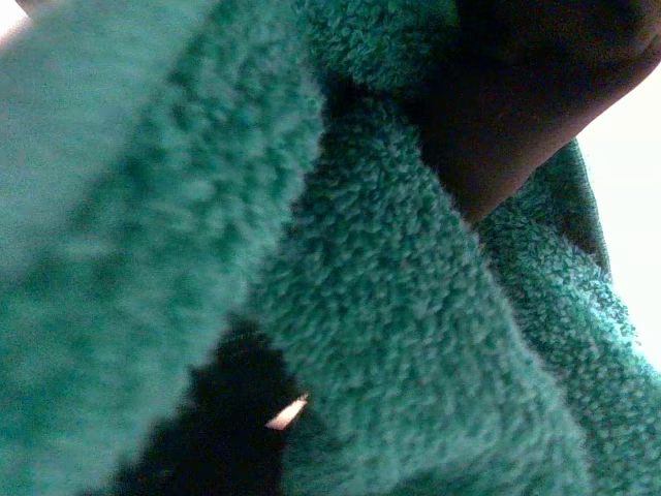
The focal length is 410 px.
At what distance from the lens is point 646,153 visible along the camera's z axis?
1.066m

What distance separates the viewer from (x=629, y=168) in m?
1.031
